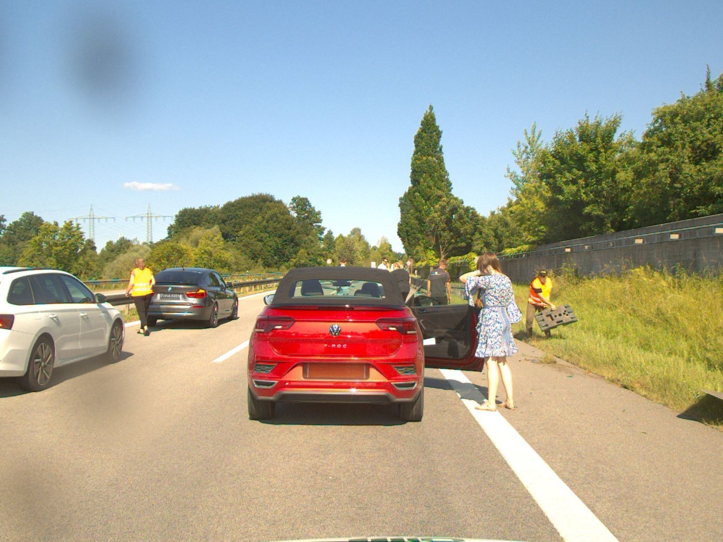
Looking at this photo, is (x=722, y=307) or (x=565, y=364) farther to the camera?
(x=722, y=307)

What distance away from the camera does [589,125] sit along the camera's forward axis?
30.1m

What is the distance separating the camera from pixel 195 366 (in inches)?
452

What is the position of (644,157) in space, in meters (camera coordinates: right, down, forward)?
(8.47, -3.23, 21.72)

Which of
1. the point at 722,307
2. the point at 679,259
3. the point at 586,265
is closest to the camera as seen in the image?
the point at 722,307

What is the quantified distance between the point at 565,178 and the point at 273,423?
1010 inches

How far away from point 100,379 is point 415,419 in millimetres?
4925

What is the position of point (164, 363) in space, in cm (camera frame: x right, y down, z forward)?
(-315, 142, 1171)

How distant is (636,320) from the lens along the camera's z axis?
17.5 m

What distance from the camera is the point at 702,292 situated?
54.6 ft

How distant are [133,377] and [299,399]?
13.5 ft

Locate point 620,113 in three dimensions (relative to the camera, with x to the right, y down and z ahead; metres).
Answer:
(10.56, -6.15, 29.66)

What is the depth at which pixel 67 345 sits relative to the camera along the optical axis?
31.8 feet

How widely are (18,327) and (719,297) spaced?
42.4ft

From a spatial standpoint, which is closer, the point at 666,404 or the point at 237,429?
the point at 237,429

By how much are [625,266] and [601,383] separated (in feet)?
49.0

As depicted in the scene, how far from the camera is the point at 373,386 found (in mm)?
6790

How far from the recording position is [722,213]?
17529 mm

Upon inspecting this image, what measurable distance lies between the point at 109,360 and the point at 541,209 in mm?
30079

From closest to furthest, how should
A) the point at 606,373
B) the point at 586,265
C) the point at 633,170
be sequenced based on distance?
the point at 606,373, the point at 633,170, the point at 586,265

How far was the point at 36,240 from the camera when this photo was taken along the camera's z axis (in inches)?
2770

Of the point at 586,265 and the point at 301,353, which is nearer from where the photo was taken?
the point at 301,353

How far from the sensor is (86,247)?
74190 millimetres
